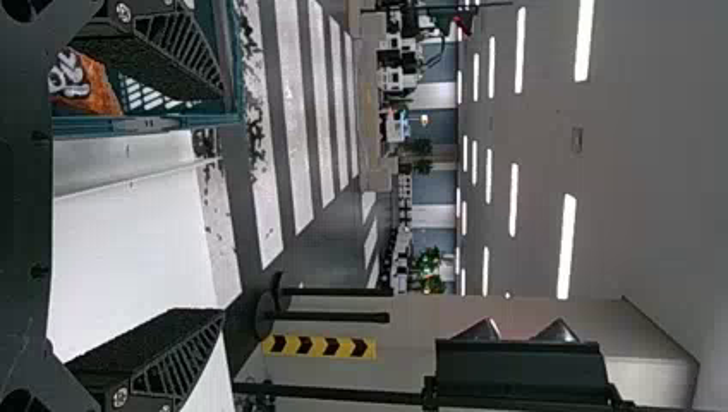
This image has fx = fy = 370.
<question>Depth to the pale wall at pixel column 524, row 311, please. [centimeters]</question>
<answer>281.8 centimeters.</answer>
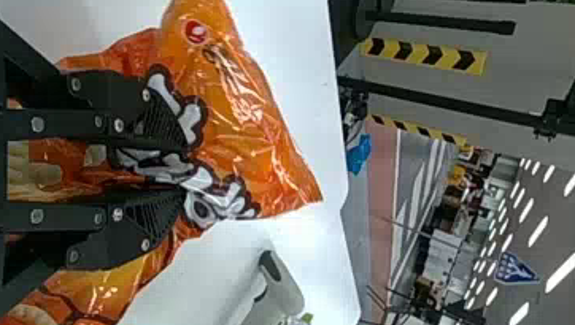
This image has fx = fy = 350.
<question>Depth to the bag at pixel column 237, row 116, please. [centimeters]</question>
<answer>23.4 centimeters.</answer>
